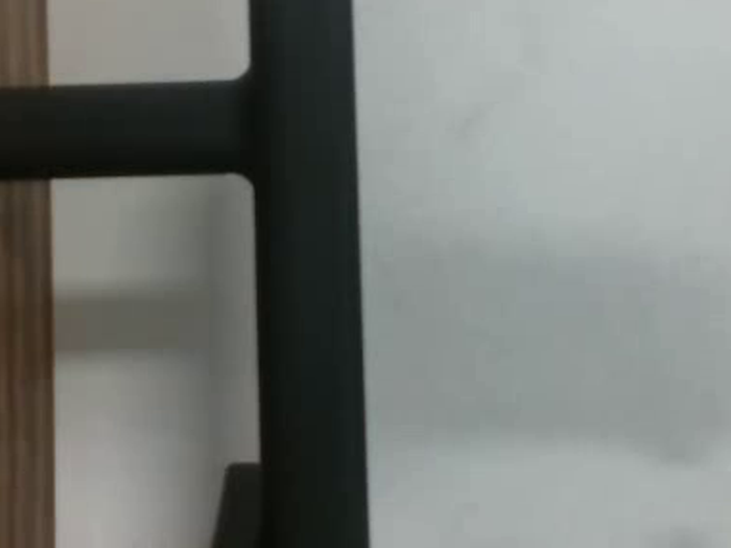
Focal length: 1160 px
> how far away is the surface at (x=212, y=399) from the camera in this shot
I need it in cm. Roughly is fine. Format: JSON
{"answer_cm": 24}
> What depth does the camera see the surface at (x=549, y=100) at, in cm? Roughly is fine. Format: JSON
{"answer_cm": 25}
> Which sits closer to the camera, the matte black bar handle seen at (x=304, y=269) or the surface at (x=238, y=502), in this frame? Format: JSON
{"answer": "matte black bar handle seen at (x=304, y=269)"}
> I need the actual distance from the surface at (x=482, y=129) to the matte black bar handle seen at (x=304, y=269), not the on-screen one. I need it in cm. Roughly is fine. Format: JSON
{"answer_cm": 12}
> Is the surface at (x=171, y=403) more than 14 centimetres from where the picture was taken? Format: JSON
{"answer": true}
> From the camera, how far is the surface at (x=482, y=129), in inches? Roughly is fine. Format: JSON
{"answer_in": 10}
